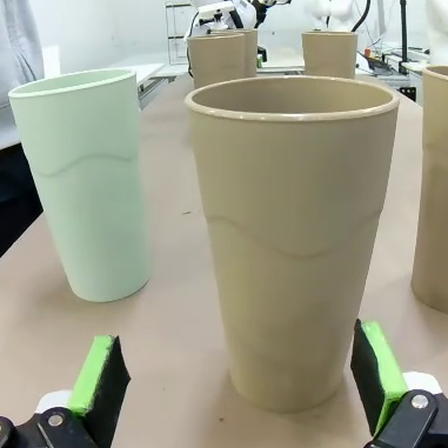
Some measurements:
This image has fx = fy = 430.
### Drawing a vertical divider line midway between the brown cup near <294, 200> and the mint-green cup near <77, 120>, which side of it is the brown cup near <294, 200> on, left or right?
Right.

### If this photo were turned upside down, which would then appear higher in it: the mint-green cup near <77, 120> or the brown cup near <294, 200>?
The brown cup.

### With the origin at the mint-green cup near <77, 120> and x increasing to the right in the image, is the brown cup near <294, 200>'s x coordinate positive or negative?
Positive.

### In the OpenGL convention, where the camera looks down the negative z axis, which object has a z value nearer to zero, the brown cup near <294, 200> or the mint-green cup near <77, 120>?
The brown cup.

